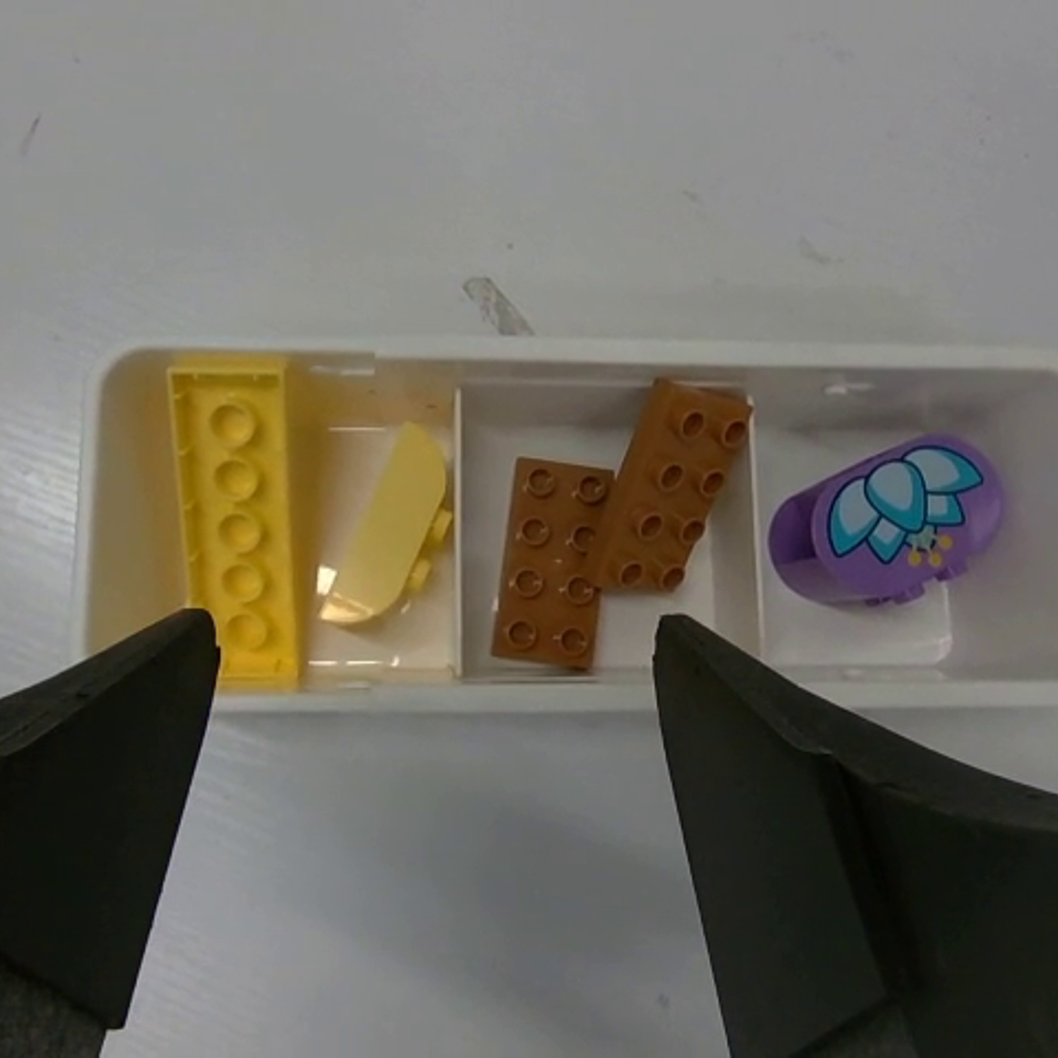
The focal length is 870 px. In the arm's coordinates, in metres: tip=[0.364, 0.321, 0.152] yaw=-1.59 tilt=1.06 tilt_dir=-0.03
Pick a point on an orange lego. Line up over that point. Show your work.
Orange lego: pixel (693, 430)
Going straight down, the gripper lands at: (439, 658)
Gap right in the image ≈ 0.072 m
Gap up in the image ≈ 0.061 m
Image right, in the arm's axes = (cos(yaw), sin(yaw)) = (cos(-1.59), sin(-1.59)) = (-0.019, -1.000)
Image up, in the arm's axes = (-sin(yaw), cos(yaw)) = (1.000, -0.019)
Move = gap right × image right + gap up × image up = 0.072 × (-0.019, -1.000) + 0.061 × (1.000, -0.019) = (0.060, -0.073) m
Goal = tip + move = (0.364, 0.321) + (0.060, -0.073) = (0.424, 0.248) m
Length of the move = √(0.060² + (-0.073)²) = 0.094 m
Lined up to begin with (within 0.02 m)? 0.094 ≥ 0.02, so no
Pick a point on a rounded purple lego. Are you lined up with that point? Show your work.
Rounded purple lego: pixel (898, 523)
Going straight down, the gripper lands at: (439, 658)
Gap right in the image ≈ 0.136 m
Gap up in the image ≈ 0.039 m
Image right, in the arm's axes = (cos(yaw), sin(yaw)) = (cos(-1.59), sin(-1.59)) = (-0.019, -1.000)
Image up, in the arm's axes = (-sin(yaw), cos(yaw)) = (1.000, -0.019)
Move = gap right × image right + gap up × image up = 0.136 × (-0.019, -1.000) + 0.039 × (1.000, -0.019) = (0.036, -0.137) m
Goal = tip + move = (0.364, 0.321) + (0.036, -0.137) = (0.400, 0.184) m
Length of the move = √(0.036² + (-0.137)²) = 0.142 m
Lined up (within 0.02 m)? 0.142 ≥ 0.02, so no
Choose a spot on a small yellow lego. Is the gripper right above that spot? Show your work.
Small yellow lego: pixel (404, 527)
Going straight down, the gripper lands at: (439, 658)
Gap right in the image ≈ -0.010 m
Gap up in the image ≈ 0.035 m
Image right, in the arm's axes = (cos(yaw), sin(yaw)) = (cos(-1.59), sin(-1.59)) = (-0.019, -1.000)
Image up, in the arm's axes = (-sin(yaw), cos(yaw)) = (1.000, -0.019)
Move = gap right × image right + gap up × image up = -0.010 × (-0.019, -1.000) + 0.035 × (1.000, -0.019) = (0.035, 0.009) m
Goal = tip + move = (0.364, 0.321) + (0.035, 0.009) = (0.399, 0.330) m
Length of the move = √(0.035² + 0.009²) = 0.036 m
Lined up (within 0.02 m)? 0.036 ≥ 0.02, so no
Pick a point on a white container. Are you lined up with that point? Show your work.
White container: pixel (1015, 633)
Going straight down, the gripper lands at: (439, 658)
Gap right in the image ≈ 0.174 m
Gap up in the image ≈ 0.006 m
Image right, in the arm's axes = (cos(yaw), sin(yaw)) = (cos(-1.59), sin(-1.59)) = (-0.019, -1.000)
Image up, in the arm's axes = (-sin(yaw), cos(yaw)) = (1.000, -0.019)
Move = gap right × image right + gap up × image up = 0.174 × (-0.019, -1.000) + 0.006 × (1.000, -0.019) = (0.003, -0.174) m
Goal = tip + move = (0.364, 0.321) + (0.003, -0.174) = (0.367, 0.147) m
Length of the move = √(0.003² + (-0.174)²) = 0.174 m
Lined up (within 0.02 m)? 0.174 ≥ 0.02, so no
